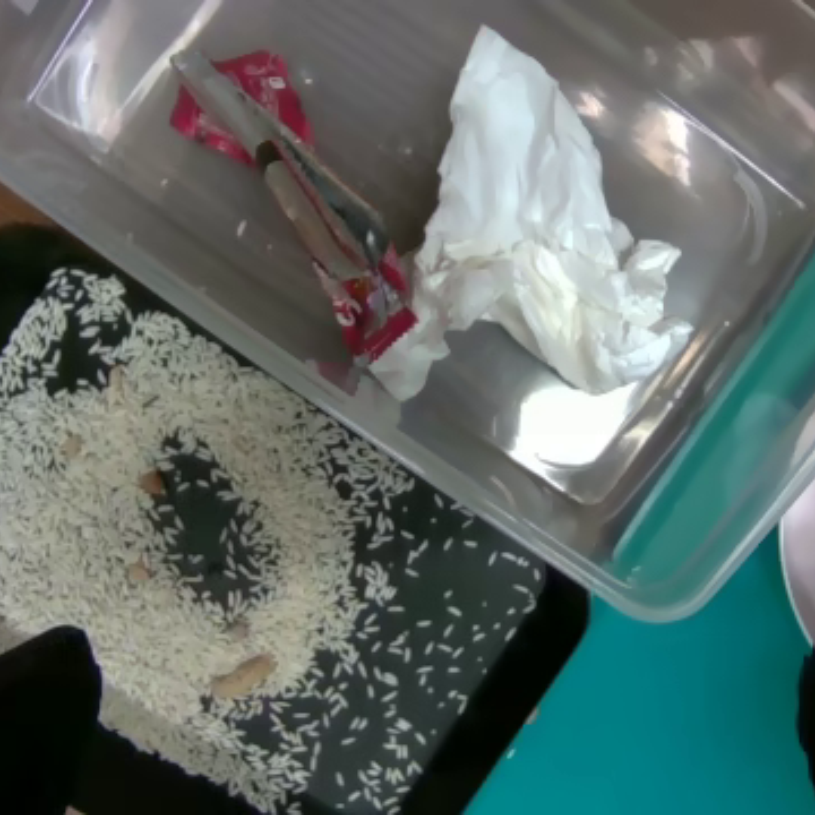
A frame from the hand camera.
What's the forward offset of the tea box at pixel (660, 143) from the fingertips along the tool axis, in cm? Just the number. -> Can't see any tea box.
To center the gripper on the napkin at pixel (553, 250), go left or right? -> right
